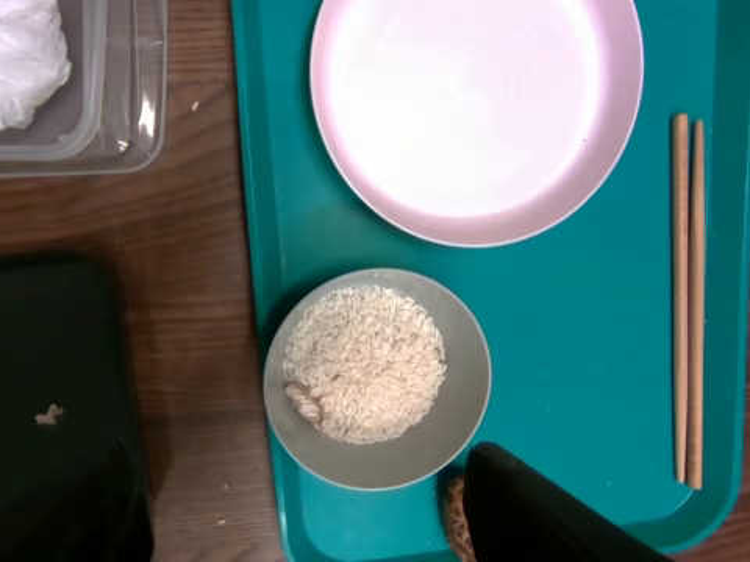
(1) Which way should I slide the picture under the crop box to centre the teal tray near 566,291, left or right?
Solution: left
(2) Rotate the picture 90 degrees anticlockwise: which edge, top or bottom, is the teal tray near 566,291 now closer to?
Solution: top
